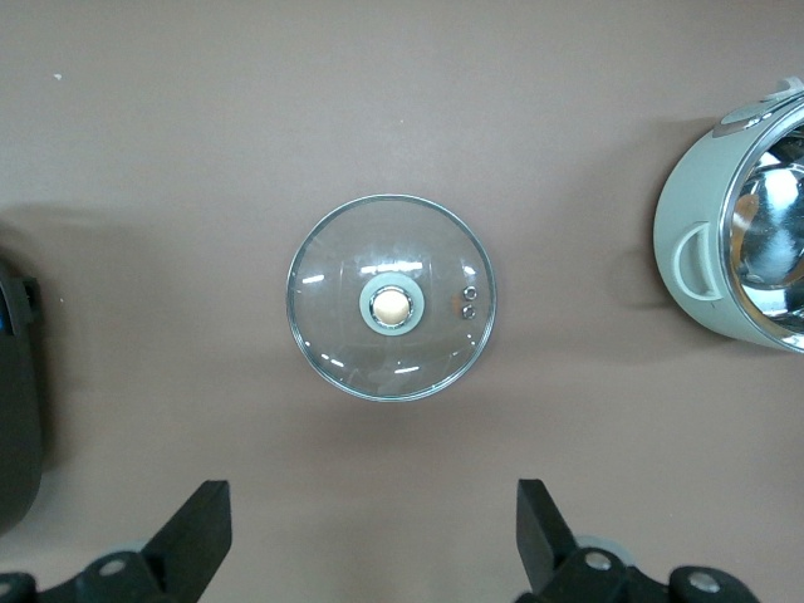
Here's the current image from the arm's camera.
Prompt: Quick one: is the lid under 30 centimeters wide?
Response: yep

